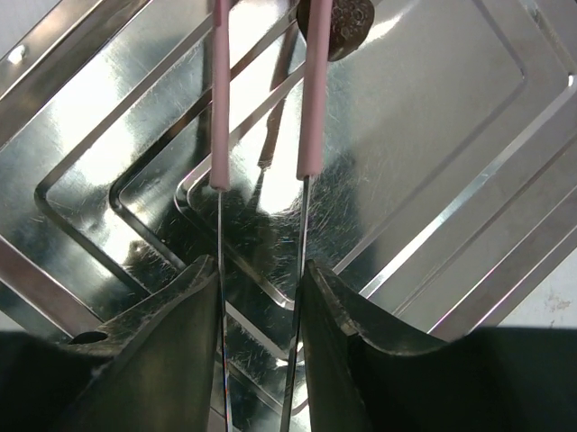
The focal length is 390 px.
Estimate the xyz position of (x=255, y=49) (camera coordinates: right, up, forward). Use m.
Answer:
(-0.015, 0.076, 0.178)

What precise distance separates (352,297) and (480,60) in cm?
16.5

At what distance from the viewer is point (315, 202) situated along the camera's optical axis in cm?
19.6

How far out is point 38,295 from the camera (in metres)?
0.17

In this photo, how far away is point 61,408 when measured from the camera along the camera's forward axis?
0.04 metres

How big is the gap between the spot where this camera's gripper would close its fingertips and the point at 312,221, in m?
0.06

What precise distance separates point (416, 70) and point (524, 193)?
93 mm

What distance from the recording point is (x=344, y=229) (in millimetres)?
202

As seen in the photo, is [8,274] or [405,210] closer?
[8,274]

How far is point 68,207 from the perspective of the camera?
0.17 m

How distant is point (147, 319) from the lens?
0.08 meters

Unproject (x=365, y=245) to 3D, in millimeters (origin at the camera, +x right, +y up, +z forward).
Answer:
(40, -15, 206)

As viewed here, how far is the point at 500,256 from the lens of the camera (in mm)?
225

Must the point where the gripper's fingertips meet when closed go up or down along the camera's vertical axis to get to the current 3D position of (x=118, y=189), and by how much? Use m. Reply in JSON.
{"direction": "up", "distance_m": 0.030}

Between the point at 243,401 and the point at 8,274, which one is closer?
the point at 8,274

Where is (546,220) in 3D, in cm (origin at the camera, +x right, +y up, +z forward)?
(14.5, -0.2, 22.7)

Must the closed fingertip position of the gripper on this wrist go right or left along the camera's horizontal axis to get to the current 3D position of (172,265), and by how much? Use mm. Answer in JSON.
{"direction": "left", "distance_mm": 45}

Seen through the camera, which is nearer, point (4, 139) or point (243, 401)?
point (4, 139)

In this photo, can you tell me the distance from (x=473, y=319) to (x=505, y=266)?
0.03 metres

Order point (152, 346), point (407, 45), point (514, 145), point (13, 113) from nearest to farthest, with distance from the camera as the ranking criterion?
point (152, 346) < point (13, 113) < point (407, 45) < point (514, 145)

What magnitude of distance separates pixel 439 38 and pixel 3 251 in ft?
0.75

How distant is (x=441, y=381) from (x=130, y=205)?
166 millimetres

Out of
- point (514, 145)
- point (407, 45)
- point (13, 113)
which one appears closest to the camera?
point (13, 113)

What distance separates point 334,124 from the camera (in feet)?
0.63

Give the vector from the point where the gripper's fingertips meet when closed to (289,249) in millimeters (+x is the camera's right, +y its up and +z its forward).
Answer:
(12, 1, 49)

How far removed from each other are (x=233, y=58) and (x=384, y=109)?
0.254ft

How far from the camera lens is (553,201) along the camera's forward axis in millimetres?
226
